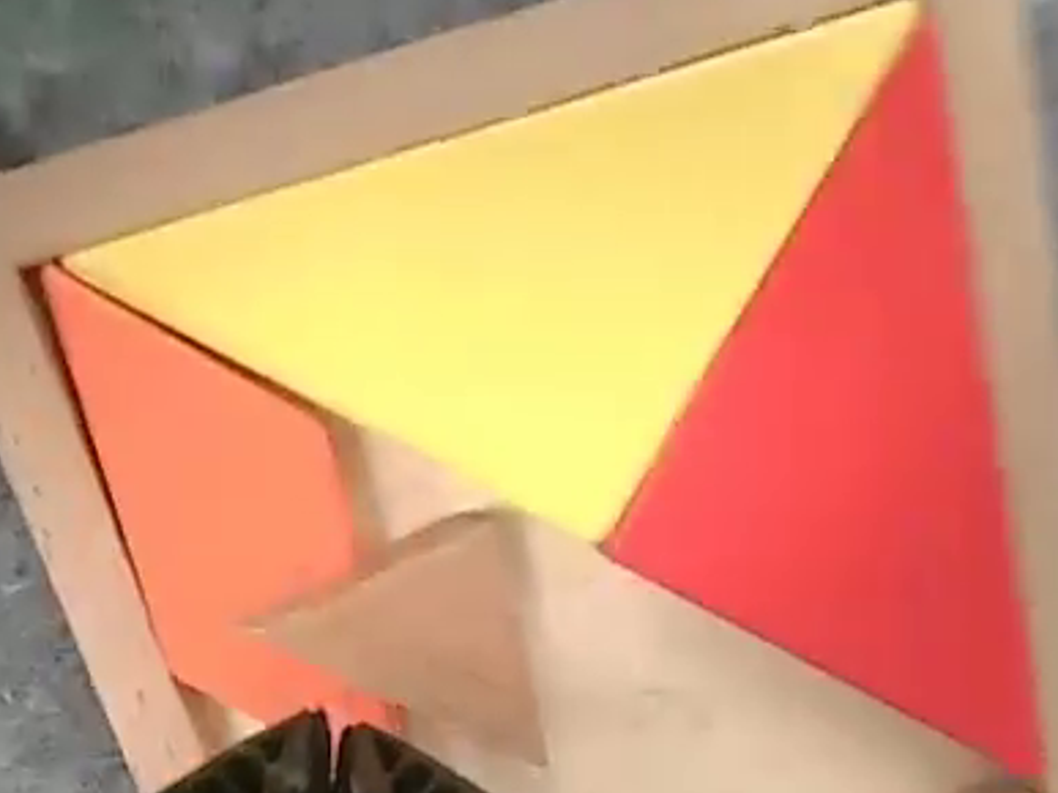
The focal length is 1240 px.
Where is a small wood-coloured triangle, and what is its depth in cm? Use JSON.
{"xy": [436, 633], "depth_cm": 14.7}
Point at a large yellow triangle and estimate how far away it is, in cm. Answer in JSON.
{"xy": [504, 255], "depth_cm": 13.6}
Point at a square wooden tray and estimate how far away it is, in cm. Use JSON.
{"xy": [4, 255], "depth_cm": 13.4}
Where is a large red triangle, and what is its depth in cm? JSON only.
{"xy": [862, 419], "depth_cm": 14.4}
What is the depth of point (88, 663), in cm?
14.8
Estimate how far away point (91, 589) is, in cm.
14.5
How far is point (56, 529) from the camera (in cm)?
14.3
